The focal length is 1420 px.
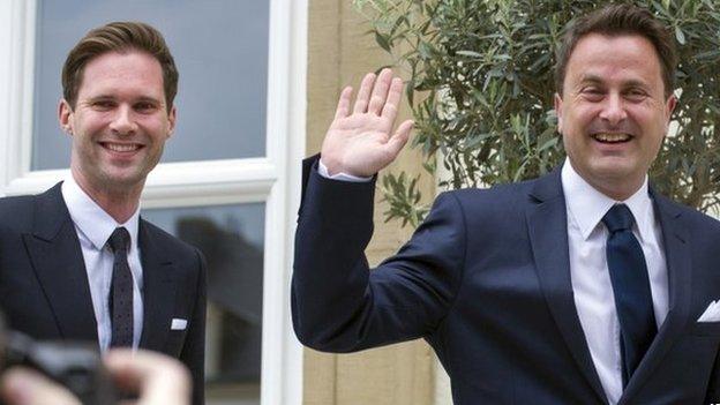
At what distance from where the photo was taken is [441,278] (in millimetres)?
2809

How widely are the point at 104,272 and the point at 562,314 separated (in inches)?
43.6

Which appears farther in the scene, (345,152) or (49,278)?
(49,278)

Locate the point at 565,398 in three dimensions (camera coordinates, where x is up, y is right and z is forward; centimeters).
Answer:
(-39, 41, 280)

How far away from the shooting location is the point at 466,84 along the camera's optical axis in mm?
4035

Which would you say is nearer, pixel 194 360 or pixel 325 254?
pixel 325 254

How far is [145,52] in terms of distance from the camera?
3.55 metres

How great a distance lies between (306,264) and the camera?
2.56 m

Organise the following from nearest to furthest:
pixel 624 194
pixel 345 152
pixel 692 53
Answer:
pixel 345 152 → pixel 624 194 → pixel 692 53

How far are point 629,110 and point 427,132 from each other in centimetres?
113

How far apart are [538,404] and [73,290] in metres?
1.07

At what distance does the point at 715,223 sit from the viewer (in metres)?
3.16

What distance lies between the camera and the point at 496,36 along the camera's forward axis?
12.7 ft

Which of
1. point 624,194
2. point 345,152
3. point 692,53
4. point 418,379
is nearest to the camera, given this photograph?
point 345,152

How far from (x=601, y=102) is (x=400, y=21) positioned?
121cm

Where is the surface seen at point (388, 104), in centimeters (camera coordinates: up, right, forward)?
(18, 5, 260)

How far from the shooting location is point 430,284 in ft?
9.09

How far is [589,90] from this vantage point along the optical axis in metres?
3.06

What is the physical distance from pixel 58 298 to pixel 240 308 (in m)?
2.81

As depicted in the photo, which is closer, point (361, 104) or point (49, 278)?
point (361, 104)

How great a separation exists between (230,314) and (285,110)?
2.90 ft

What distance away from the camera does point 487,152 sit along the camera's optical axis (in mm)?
3965

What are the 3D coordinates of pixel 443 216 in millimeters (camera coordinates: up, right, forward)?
(-28, 170, 2887)
